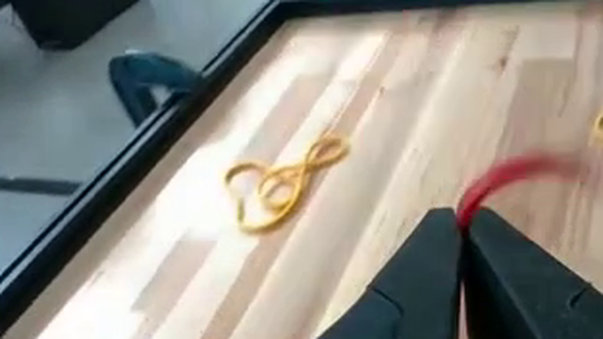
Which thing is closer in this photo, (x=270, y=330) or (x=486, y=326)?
(x=486, y=326)

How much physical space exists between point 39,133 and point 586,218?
8.888 ft

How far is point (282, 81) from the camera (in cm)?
50.5

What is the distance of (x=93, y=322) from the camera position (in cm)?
36.2

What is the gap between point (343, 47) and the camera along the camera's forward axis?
0.518 metres

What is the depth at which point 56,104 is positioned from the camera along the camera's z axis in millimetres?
2904

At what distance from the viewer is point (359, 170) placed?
0.385m

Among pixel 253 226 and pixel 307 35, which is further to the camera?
pixel 307 35

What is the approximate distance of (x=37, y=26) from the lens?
11.139 ft

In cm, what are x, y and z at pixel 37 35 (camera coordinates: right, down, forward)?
(-134.8, -70.3, 346.2)

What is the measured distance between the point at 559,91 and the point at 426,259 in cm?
33.3

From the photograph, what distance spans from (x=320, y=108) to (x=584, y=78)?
7.26 inches

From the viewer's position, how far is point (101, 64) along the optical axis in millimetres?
3108

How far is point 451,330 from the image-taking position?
0.064 metres

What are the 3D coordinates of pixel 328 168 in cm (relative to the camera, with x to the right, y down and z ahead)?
(1.8, -0.1, 39.7)

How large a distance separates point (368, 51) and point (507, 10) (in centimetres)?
11.6

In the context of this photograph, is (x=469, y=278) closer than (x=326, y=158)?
Yes
